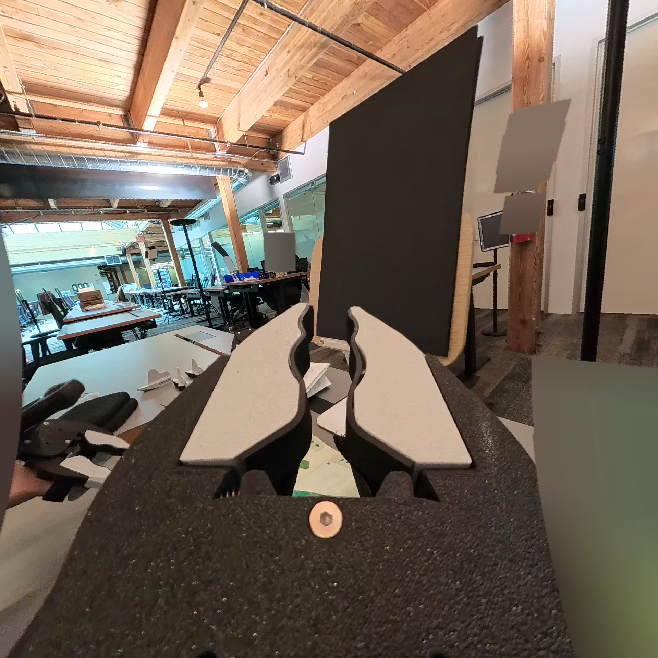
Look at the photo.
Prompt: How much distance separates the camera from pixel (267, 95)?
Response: Roughly 11.9 feet.

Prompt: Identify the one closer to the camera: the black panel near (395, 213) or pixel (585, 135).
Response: The black panel near (395, 213).

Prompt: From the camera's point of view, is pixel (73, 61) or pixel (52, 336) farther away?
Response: Pixel (73, 61).

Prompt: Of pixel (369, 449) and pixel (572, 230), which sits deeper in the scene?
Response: Pixel (572, 230).

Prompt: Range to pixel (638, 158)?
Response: Roughly 7.9 feet.

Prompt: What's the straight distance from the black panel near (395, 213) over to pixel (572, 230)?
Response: Roughly 11.1 feet.

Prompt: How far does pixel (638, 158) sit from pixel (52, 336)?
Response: Roughly 17.7 feet.

